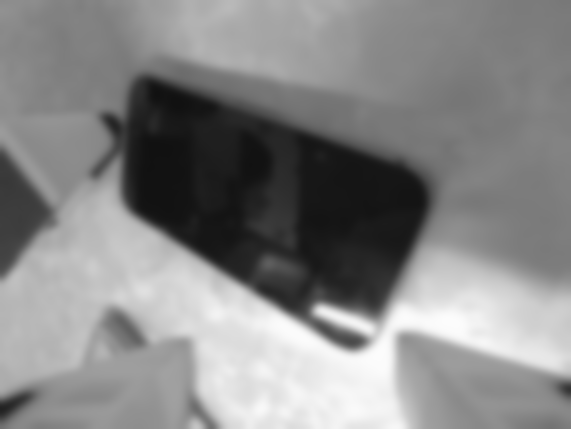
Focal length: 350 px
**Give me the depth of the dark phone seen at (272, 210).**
0.142 meters

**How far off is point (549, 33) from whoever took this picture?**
0.098 meters

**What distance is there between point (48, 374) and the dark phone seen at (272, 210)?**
0.278 meters

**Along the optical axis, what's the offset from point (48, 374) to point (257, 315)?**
-0.121 meters

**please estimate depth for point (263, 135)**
0.138 meters

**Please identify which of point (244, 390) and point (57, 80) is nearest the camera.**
point (244, 390)

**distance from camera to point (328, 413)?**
0.157 meters

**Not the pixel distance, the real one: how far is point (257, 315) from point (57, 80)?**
0.191 meters

